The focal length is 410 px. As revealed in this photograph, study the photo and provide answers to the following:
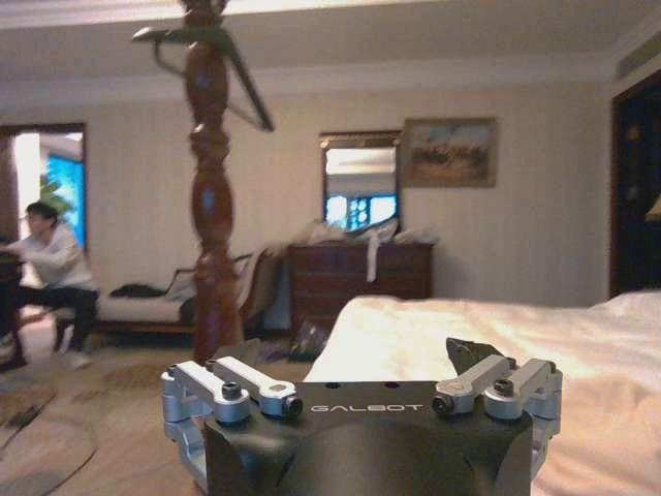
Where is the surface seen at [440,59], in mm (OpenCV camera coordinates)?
(952, -1714, 3569)

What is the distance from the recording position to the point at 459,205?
12.025ft

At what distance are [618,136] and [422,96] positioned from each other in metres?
1.666

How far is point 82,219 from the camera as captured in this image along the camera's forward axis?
4.049m

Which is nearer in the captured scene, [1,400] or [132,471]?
[132,471]

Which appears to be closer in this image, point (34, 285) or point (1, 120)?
point (34, 285)

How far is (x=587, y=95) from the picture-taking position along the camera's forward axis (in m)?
3.534

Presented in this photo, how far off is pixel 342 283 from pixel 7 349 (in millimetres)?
2527

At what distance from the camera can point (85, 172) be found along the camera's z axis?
13.238 feet

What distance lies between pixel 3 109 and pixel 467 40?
4518 mm

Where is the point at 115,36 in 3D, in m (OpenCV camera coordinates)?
(-1.680, -1.677, 3.114)

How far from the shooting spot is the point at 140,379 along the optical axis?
2.646 m

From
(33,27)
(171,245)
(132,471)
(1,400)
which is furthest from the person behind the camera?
(171,245)

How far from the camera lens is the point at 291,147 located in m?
3.808

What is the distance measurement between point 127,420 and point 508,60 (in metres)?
3.929

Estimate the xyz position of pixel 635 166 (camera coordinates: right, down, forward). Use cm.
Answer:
(248.5, -71.2, 330.9)

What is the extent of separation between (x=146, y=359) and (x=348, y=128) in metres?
2.599

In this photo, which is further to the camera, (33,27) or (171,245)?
(171,245)

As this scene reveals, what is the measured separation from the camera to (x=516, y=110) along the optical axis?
359.4 cm

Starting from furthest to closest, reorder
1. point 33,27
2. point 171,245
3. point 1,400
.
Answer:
point 171,245, point 33,27, point 1,400

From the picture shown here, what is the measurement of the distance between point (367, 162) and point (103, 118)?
104.14 inches

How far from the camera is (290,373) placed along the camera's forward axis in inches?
108.82

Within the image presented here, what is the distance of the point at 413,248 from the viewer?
323.2cm
